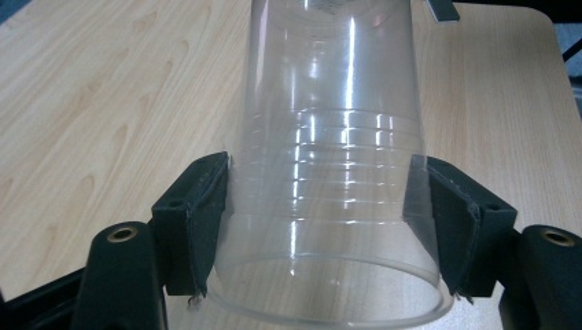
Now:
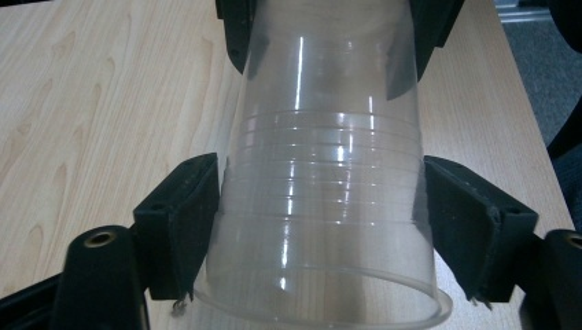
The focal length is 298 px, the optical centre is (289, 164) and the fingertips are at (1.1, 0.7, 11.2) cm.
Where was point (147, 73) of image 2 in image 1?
[218, 61]
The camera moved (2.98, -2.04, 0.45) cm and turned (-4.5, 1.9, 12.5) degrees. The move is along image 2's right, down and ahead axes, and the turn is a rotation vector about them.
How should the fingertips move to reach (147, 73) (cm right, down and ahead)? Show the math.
Same point in image 1: (218, 61)
Lens distortion: small
Without the rotation = (218, 61) rotated by (4.5, -1.9, -12.5) degrees = (181, 53)
Disparity in x = 181 - 147 = 34 px
Pixels from centre = 181 - 289 = -108 px
Depth = (focal length × move right - pixels from centre × move ahead) / disparity = (298 × 2.98 - (-108) × 0.45) / 34 = (888.04 - (-48.6)) / 34 = 936.64 / 34 = 27.5 cm
Right of the camera ≈ -13.3 cm
Down from the camera ≈ -8.5 cm
Offset = (right, down, depth) - fingertips = (-13.3, -8.5, 27.5) - (1.1, 0.7, 11.2) = (-14.4, -9.2, 16.3) cm
Between the fingers? no
